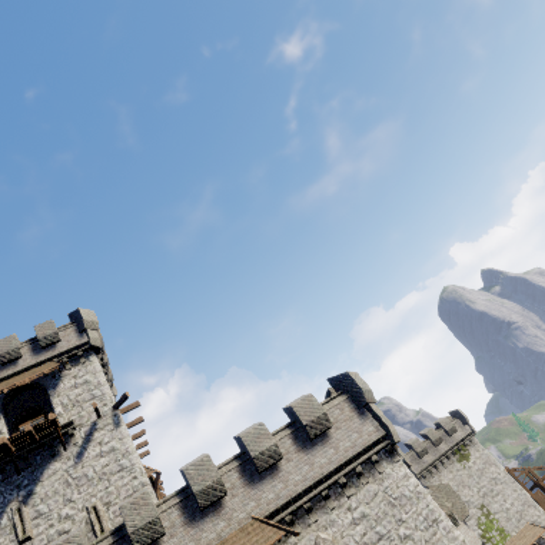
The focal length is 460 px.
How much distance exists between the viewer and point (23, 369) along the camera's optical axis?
29421 millimetres

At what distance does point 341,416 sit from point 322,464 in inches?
102

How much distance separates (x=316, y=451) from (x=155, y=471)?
458 inches

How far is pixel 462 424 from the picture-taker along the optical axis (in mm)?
60590

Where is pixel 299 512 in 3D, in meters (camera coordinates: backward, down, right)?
(-21.64, 10.60, 1.02)

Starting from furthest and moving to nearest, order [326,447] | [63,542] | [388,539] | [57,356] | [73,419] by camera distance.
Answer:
[57,356], [73,419], [326,447], [388,539], [63,542]

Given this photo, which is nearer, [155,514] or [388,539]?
[155,514]

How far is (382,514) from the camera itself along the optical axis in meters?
22.1

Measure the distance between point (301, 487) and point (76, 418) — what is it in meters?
14.9

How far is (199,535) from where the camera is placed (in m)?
20.1

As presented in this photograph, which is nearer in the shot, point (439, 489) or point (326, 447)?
point (326, 447)

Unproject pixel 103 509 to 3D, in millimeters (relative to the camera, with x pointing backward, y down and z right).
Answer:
(-25399, 12852, -9327)

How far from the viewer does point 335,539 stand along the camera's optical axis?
21.2 metres

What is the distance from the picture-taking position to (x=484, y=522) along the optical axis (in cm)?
5396

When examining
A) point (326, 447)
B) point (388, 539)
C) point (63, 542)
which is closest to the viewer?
point (63, 542)

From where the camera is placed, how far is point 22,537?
23925 millimetres

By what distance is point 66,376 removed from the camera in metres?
30.0

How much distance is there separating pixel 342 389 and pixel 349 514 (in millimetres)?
5729

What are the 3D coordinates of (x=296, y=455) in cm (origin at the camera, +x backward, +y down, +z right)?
(-2284, 863, 97)

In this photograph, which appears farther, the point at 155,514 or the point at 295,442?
the point at 295,442

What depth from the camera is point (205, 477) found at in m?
21.2

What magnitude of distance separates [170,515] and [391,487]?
10.1 metres

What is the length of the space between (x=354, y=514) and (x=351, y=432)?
11.4 ft
